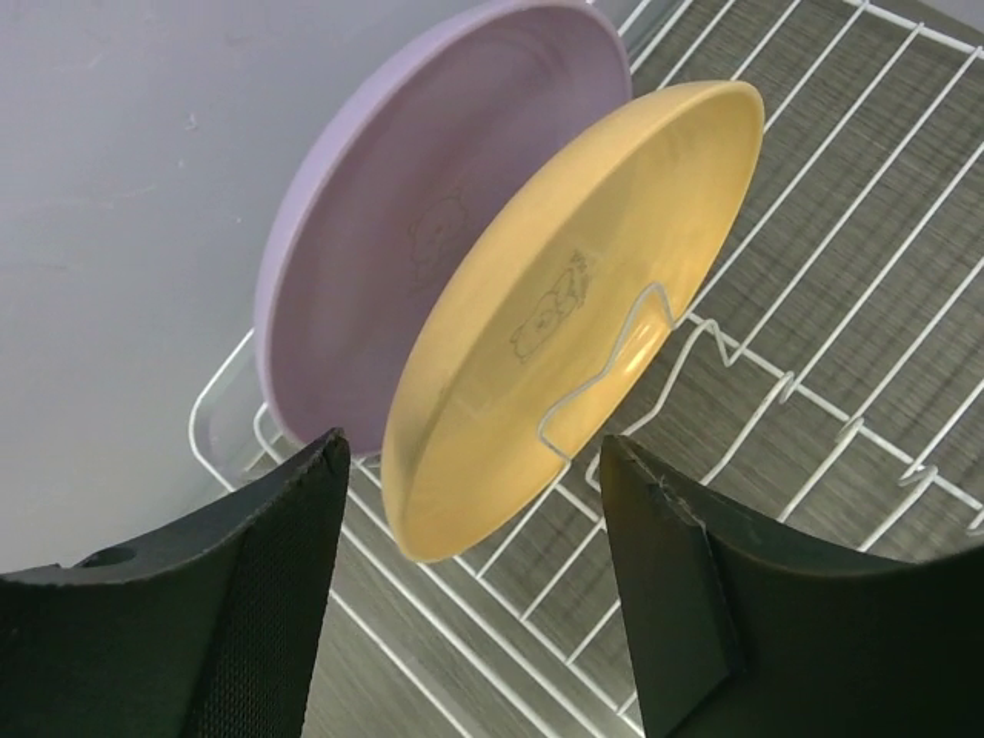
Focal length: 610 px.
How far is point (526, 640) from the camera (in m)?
0.312
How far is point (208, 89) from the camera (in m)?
0.221
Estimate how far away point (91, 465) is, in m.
0.304
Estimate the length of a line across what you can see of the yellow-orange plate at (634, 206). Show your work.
Physical size ~ 15.3 cm
Opposite edges: (389, 523), (729, 82)
Size in the image = sqrt((729 - 389)**2 + (523 - 82)**2) = 557 px
